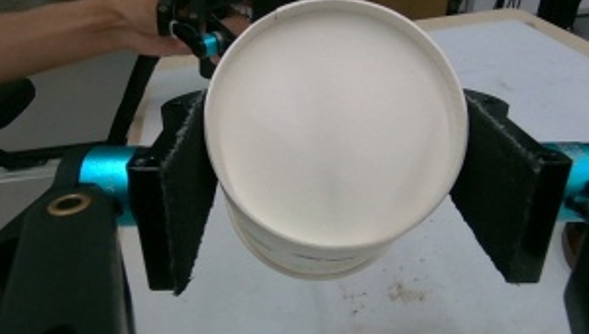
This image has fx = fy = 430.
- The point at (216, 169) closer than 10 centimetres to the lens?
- yes
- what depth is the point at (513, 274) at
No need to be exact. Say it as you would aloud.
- eight centimetres
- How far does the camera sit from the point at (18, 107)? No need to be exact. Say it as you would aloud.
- forty-four centimetres
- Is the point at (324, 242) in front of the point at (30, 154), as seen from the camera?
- yes
